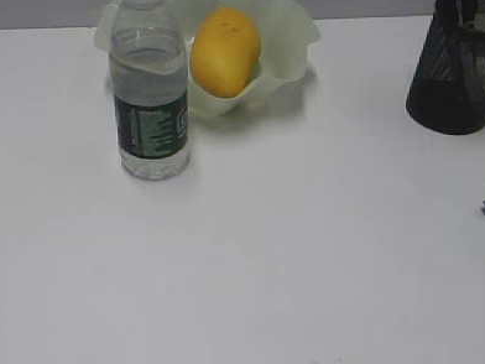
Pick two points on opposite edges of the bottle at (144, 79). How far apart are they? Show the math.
True span ≈ 5.7 cm
Endpoints: (110, 80), (187, 78)
Span in the image = √((187 − 110)² + (80 − 78)²) = 77 px
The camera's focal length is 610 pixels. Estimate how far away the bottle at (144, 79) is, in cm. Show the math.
Depth = focal length × true span / span in the image = 610 × 5.7 / 77 = 45.2 cm
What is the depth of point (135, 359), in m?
0.397
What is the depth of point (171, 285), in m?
0.440
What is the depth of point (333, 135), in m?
0.566
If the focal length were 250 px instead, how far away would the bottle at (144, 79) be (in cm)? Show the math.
Depth = focal length × true span / span in the image = 250 × 5.7 / 77 = 18.5 cm
